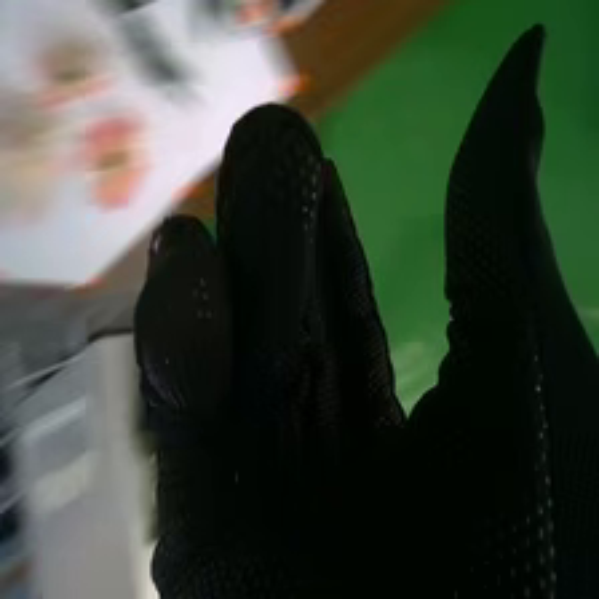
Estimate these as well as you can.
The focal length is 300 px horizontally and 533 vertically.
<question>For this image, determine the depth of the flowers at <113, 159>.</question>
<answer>approx. 25.9 centimetres</answer>
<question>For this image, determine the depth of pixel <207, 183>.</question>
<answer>approx. 35.2 centimetres</answer>
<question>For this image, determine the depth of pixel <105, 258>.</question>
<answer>approx. 35.9 centimetres</answer>
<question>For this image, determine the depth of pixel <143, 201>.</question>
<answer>approx. 31.9 centimetres</answer>
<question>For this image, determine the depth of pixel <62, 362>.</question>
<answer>approx. 251.5 centimetres</answer>
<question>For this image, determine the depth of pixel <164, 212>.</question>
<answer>approx. 35.1 centimetres</answer>
